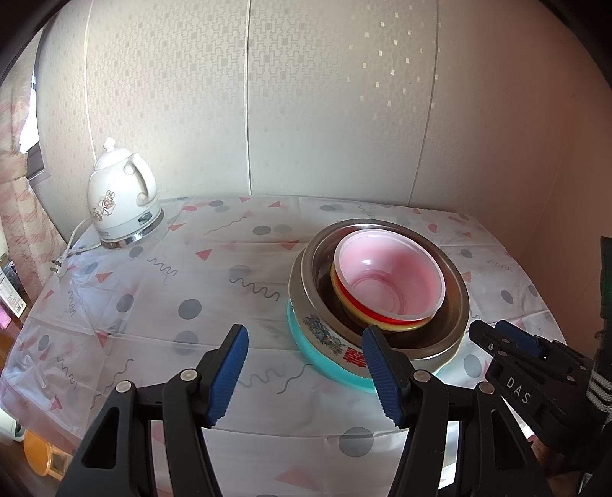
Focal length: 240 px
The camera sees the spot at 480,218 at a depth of 23.3 inches.
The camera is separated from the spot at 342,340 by 6.4 inches.
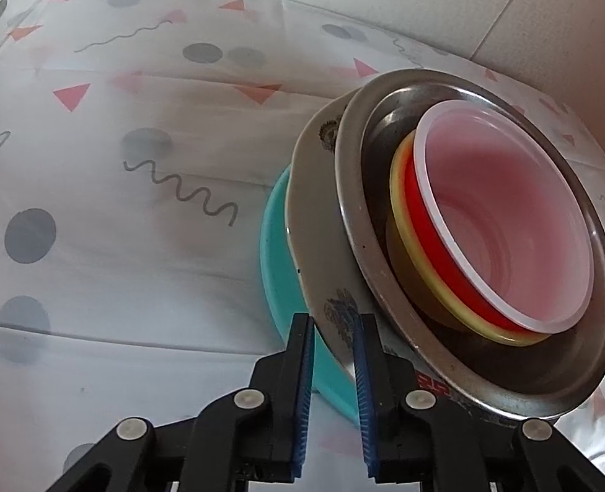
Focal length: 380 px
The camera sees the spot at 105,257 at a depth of 6.4 inches.
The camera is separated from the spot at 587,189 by 13.1 inches.
